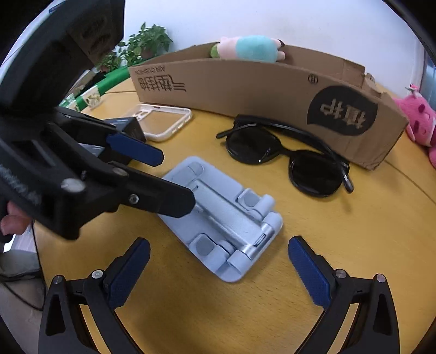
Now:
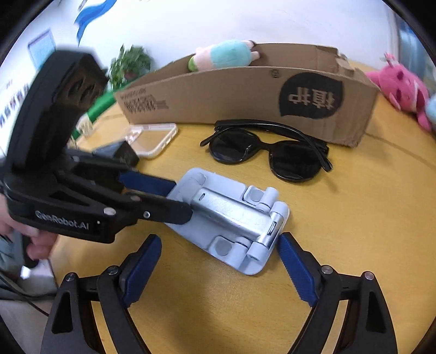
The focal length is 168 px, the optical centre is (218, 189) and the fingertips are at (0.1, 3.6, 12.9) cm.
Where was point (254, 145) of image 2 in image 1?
[275, 148]
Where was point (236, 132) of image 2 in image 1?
[257, 131]
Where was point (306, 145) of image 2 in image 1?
[330, 159]
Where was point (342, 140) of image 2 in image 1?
[362, 161]
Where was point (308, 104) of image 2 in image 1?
[338, 118]
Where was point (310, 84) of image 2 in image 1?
[345, 98]
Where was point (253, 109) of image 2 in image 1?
[279, 110]
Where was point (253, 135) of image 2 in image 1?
[274, 138]
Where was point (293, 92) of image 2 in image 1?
[326, 103]
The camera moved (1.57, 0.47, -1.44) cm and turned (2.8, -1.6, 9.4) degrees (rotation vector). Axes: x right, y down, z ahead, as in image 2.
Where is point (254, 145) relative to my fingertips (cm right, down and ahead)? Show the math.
Match in image 1: (275, 148)
Lens distortion: too large to triangulate
Estimated depth ≈ 17.5 cm
Right of the camera ≈ 3.9 cm
Down from the camera ≈ -4.8 cm
From the fingertips = (right, down, depth) - fingertips = (3.9, -4.8, 17.5) - (0.1, 3.6, 12.9) = (3.8, -8.4, 4.6) cm
If I closed now, would that point be between the fingertips? no
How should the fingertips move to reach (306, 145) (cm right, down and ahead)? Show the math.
Match in image 1: (330, 159)
Lens distortion: too large to triangulate
Estimated depth ≈ 14.7 cm
Right of the camera ≈ 8.9 cm
Down from the camera ≈ -4.4 cm
From the fingertips = (right, down, depth) - fingertips = (8.9, -4.4, 14.7) - (0.1, 3.6, 12.9) = (8.8, -8.0, 1.8) cm
If I closed now, would that point be between the fingertips? no
